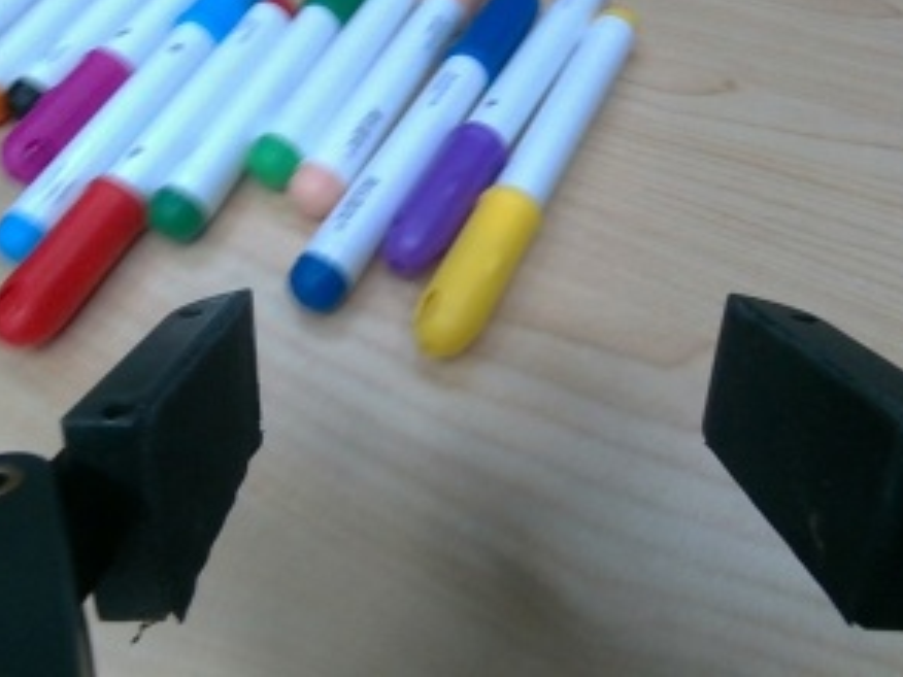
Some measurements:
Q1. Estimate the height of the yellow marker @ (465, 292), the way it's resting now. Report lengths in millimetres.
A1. 17

